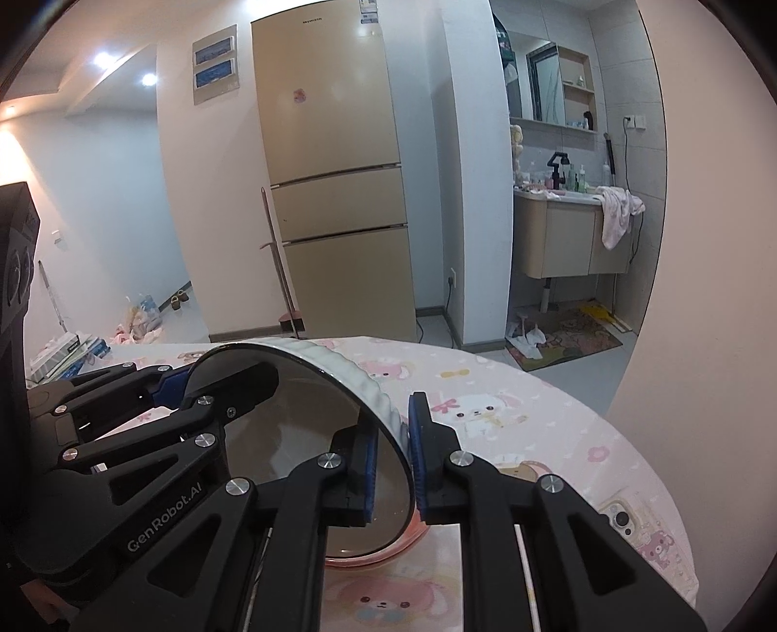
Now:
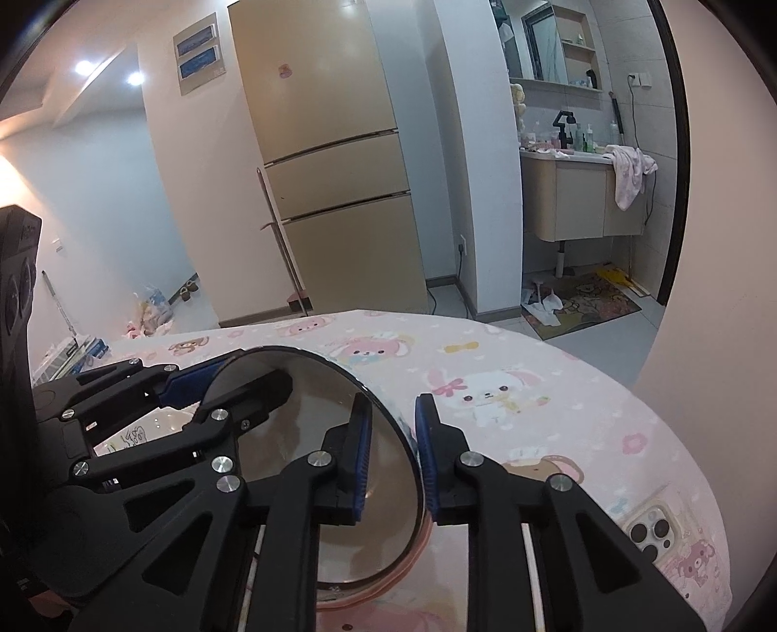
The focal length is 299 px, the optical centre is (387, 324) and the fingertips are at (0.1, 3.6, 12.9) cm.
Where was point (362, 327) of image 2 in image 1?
[369, 352]
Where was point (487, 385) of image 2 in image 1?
[476, 405]
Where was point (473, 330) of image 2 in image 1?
[465, 360]
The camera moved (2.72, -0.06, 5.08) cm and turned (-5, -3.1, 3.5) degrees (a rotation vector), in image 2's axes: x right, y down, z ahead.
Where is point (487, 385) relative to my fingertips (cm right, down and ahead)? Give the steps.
Match in image 1: (476, 405)
Lens distortion: too large to triangulate
Estimated depth: about 24.4 cm
Right of the camera: about 8.7 cm
Down from the camera: about 5.2 cm
Offset = (right, down, depth) - fingertips = (8.7, 5.2, 24.4) - (0.1, 3.6, 12.9) = (8.6, 1.6, 11.5) cm
Between the fingers? no
